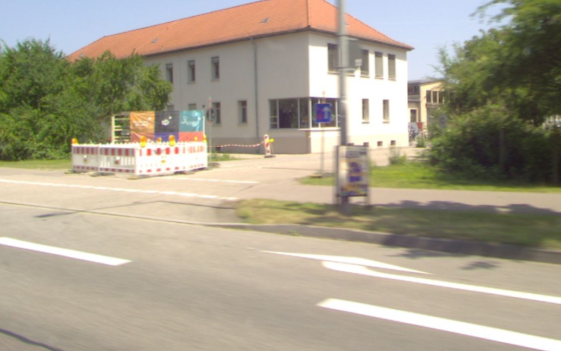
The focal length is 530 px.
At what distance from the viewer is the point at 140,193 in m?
14.2

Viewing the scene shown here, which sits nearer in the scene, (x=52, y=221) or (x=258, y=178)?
(x=52, y=221)

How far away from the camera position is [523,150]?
17159mm

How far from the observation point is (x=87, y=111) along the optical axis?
101 ft

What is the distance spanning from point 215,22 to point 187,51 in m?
5.76

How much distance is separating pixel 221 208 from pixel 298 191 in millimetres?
2876

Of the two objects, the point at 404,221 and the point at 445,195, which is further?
the point at 445,195

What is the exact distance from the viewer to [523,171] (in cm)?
1623

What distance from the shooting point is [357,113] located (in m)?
40.5

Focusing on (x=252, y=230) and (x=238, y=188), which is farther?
(x=238, y=188)

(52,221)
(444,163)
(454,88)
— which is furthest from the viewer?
(454,88)

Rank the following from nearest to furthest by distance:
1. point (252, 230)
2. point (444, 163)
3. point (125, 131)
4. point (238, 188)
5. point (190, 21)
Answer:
point (252, 230) → point (238, 188) → point (444, 163) → point (125, 131) → point (190, 21)

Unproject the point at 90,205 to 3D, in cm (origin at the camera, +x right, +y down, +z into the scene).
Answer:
(-414, 62, 1223)

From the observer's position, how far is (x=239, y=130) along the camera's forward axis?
41.4 metres

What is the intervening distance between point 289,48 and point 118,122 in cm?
1253

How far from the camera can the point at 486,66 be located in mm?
15133

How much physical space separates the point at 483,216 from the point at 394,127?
119 feet

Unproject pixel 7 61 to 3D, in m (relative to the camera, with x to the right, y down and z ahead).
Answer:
(-20.45, -8.34, 41.65)

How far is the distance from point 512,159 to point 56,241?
15.2m

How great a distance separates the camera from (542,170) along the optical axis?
54.8 ft

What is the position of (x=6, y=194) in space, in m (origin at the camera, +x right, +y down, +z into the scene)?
(-7.02, 0.45, 14.52)

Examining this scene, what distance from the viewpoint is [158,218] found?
10352 mm

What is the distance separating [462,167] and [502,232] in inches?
458
